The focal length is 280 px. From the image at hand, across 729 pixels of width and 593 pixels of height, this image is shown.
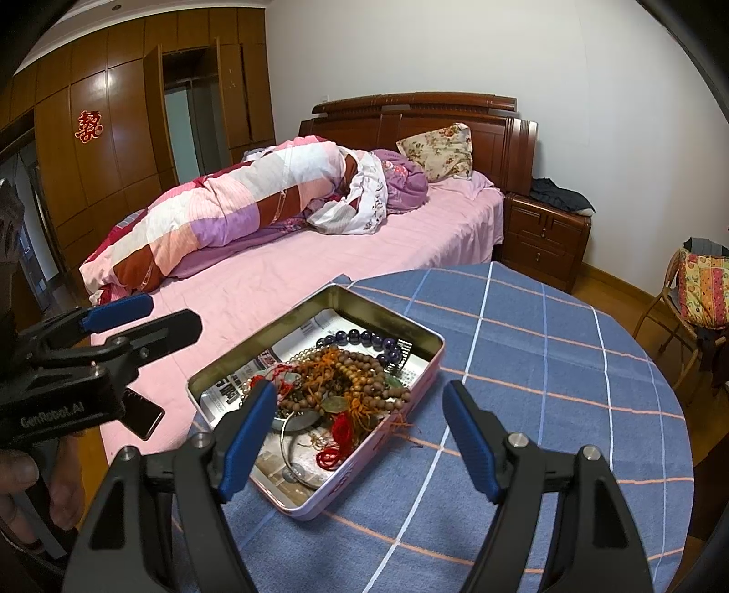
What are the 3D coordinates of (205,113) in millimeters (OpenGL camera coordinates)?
(-1673, 2222, -2208)

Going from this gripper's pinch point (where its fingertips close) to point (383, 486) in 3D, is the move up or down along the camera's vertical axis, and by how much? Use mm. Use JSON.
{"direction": "down", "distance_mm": 101}

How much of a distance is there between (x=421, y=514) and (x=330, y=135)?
8.231ft

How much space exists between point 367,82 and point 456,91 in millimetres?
785

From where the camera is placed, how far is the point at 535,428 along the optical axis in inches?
8.20

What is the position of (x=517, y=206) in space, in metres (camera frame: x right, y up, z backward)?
(0.907, 0.591, -1.297)

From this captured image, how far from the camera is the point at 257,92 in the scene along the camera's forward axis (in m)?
2.242

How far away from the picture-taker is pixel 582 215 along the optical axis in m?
1.115

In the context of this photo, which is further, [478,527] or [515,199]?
[515,199]

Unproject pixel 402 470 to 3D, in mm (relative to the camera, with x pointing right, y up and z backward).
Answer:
(39, -129, -200)

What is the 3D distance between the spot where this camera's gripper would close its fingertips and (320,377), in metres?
0.102

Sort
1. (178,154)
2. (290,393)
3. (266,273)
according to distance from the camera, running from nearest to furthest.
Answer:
(290,393), (266,273), (178,154)

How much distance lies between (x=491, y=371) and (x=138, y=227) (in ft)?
3.459

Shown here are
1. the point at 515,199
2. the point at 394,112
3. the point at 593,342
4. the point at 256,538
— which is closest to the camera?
the point at 256,538

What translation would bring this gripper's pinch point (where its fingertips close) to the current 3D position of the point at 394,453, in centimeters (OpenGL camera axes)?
(3.2, -8.2, -8.4)

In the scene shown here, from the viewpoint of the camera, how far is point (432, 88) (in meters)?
1.480

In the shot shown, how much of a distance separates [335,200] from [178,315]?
95.5 cm

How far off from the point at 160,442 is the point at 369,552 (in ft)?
1.328

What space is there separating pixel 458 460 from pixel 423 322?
17.4 centimetres

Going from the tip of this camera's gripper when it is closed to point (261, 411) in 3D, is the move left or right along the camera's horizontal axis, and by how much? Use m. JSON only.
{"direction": "left", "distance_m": 0.036}

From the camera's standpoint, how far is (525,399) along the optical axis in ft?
0.770

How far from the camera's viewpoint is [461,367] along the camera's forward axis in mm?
278

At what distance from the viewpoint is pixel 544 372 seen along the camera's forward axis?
0.832 ft

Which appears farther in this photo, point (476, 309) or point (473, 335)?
point (476, 309)

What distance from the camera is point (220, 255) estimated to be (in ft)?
2.776

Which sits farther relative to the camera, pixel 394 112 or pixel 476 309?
pixel 394 112

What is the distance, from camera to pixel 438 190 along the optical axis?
135.8cm
